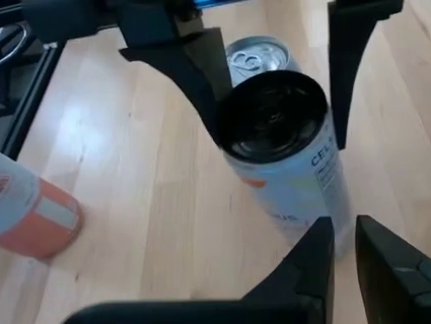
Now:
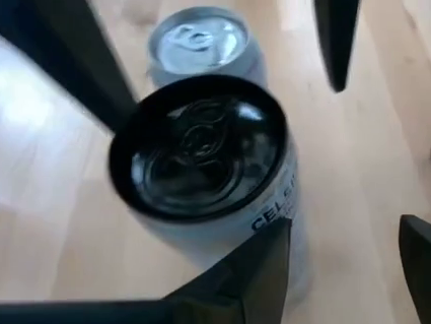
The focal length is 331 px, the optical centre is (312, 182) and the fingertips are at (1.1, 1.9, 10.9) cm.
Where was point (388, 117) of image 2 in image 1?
[408, 112]
